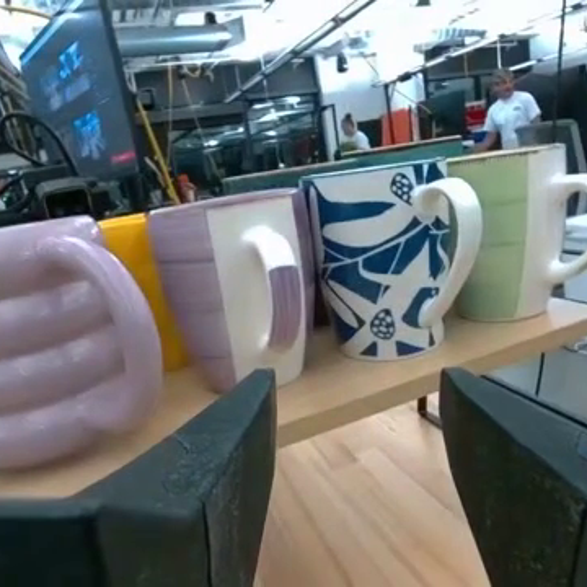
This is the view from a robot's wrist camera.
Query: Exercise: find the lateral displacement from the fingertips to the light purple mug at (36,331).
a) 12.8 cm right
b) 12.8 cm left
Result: b
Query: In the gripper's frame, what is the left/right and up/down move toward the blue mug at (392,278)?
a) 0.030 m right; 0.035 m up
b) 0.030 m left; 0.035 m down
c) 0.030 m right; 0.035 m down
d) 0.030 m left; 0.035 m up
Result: c
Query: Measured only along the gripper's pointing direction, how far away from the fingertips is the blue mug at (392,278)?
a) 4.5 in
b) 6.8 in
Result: b
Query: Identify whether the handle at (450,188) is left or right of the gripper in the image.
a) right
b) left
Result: a
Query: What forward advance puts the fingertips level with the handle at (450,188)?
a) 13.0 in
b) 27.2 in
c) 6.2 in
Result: c
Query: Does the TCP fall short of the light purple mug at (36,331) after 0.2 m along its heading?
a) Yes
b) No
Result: b
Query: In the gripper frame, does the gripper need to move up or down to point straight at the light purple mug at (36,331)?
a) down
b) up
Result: a
